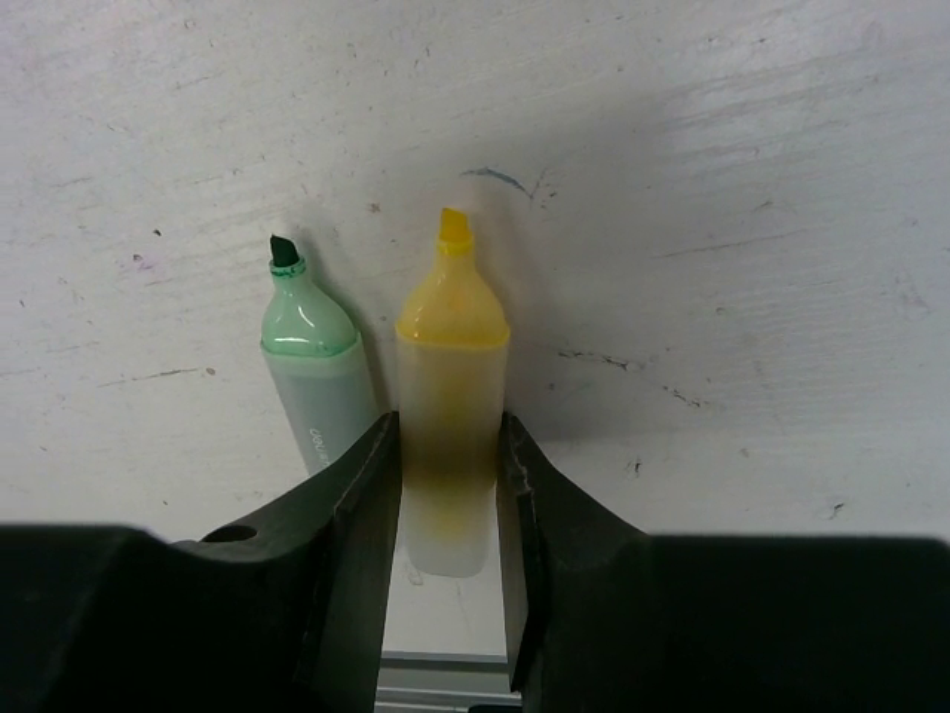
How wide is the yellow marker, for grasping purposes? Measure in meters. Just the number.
0.023

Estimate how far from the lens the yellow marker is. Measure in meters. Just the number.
0.115

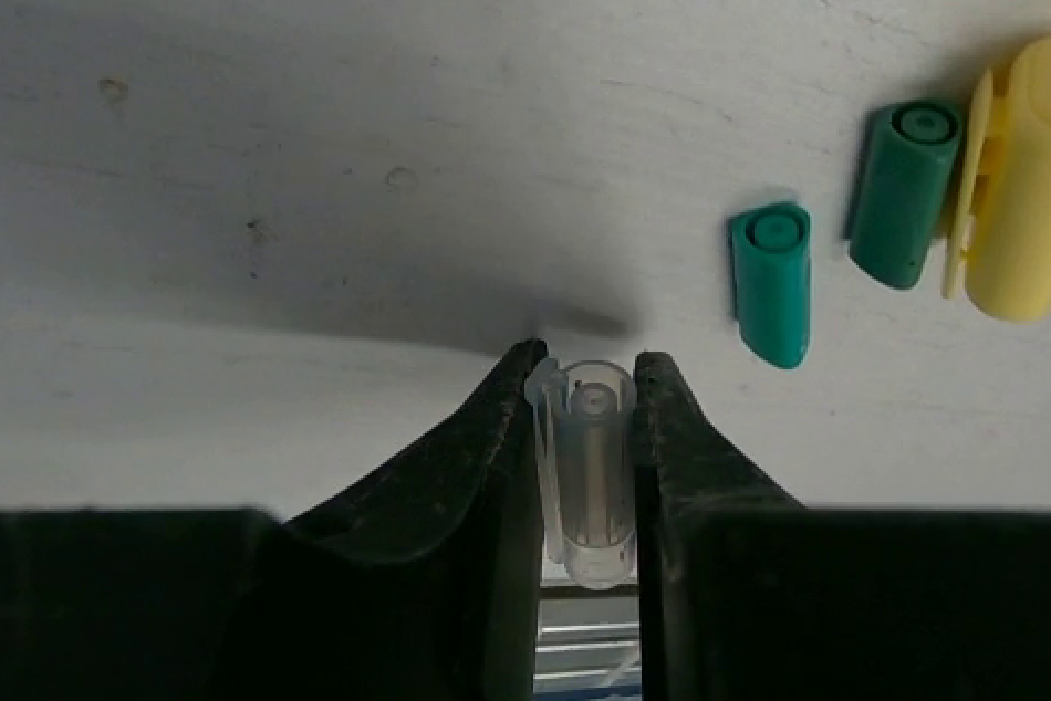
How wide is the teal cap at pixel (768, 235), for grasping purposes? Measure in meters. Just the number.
0.012

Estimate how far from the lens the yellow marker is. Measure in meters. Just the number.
0.110

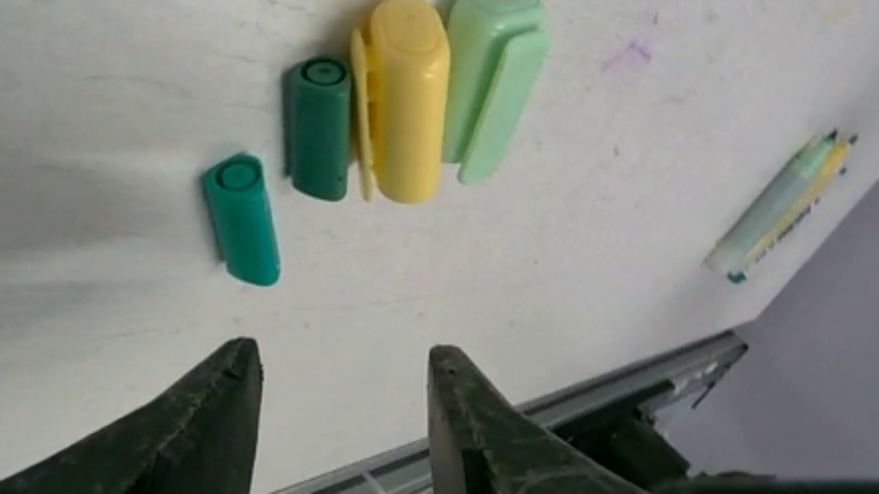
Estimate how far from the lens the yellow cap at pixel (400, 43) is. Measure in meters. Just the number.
0.149

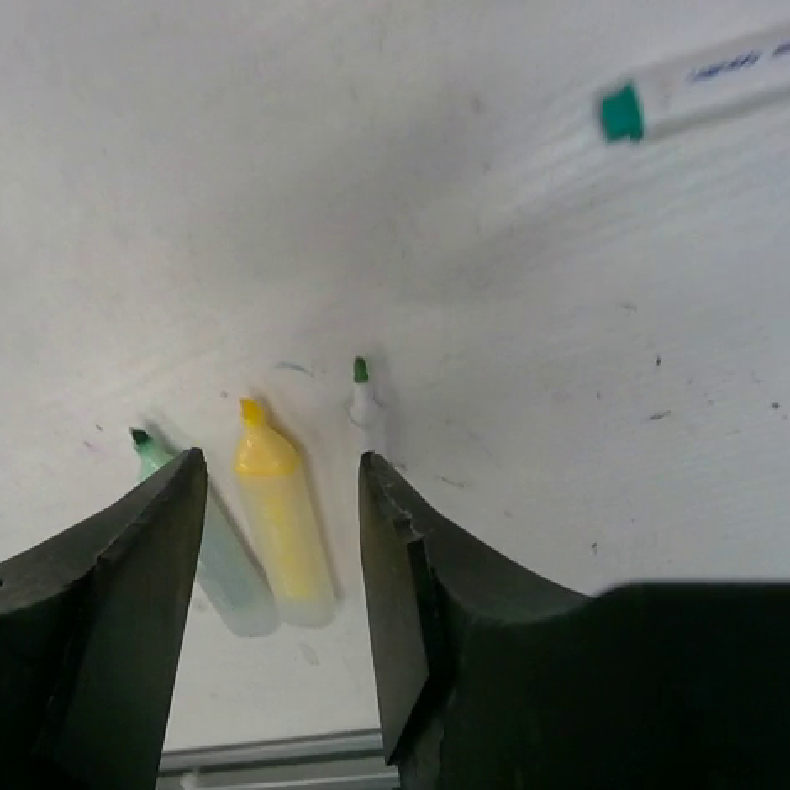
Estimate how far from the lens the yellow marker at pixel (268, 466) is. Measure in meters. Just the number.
0.214

